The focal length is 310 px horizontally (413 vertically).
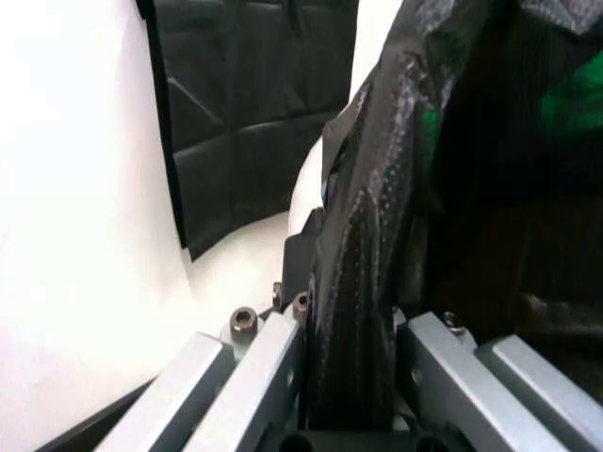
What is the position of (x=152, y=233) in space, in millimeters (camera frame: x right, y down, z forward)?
(-197, 4, 407)

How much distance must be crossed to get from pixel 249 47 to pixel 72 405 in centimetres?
42.1

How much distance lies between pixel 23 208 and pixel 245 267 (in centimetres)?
29.6

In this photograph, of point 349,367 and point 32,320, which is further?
point 32,320

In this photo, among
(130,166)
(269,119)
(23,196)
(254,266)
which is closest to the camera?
(23,196)

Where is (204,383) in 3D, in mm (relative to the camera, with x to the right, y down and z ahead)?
(-23, 28, 73)

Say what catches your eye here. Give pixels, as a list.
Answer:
- garbage bag (363,253)

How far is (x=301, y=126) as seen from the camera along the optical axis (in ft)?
1.541

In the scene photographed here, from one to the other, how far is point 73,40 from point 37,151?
0.092 meters

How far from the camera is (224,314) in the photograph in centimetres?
52.9

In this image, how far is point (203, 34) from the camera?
1.131 ft

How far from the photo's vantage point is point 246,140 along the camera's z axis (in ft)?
1.374

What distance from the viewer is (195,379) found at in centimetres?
7.1

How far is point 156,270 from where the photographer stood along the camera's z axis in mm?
426

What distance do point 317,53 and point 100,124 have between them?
293 mm

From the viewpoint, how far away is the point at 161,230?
415 millimetres

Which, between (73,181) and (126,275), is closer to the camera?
(73,181)

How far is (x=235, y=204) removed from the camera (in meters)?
0.441
